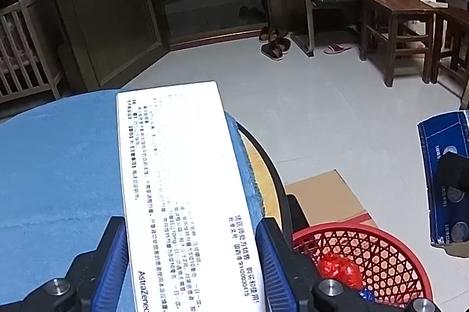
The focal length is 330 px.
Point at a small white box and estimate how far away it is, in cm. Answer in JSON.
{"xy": [197, 282], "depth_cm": 9.8}
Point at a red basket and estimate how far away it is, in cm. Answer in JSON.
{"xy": [345, 238], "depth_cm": 39.4}
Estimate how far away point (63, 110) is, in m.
0.767
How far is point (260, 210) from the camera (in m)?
0.401
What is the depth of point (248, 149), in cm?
50.4
